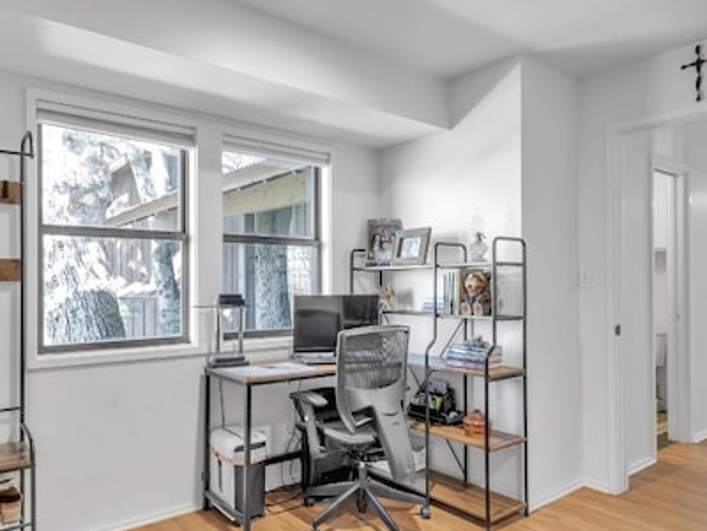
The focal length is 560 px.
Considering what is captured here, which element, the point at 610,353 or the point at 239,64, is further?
the point at 610,353

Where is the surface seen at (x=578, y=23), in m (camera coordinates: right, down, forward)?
(1.13, -1.21, 2.96)

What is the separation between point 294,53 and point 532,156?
4.86ft

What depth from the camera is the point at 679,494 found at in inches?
141

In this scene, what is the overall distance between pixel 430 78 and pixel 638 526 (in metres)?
2.81

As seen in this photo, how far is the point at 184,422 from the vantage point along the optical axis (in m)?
3.06

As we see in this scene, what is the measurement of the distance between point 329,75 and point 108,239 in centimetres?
148

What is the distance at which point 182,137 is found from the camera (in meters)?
3.18

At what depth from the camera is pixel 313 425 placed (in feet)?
9.59

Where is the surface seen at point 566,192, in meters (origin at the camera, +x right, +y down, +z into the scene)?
(1.30, -0.45, 3.59)

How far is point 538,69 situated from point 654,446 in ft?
9.31

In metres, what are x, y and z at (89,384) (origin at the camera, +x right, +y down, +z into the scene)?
(-1.34, 0.60, 2.72)

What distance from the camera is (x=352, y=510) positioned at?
313 cm

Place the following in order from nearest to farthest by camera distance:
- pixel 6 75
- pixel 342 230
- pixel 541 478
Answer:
1. pixel 6 75
2. pixel 541 478
3. pixel 342 230

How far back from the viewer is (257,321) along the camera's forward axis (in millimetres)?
3594

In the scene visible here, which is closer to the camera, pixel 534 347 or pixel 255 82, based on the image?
pixel 255 82

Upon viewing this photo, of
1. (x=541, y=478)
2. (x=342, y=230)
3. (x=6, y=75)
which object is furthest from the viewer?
(x=342, y=230)

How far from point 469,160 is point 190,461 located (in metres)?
2.45

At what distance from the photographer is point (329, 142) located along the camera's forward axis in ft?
12.7

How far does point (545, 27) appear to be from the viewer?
2.99m

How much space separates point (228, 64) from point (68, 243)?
1236 millimetres

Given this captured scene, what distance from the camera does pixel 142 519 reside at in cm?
286

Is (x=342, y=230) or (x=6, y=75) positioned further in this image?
(x=342, y=230)
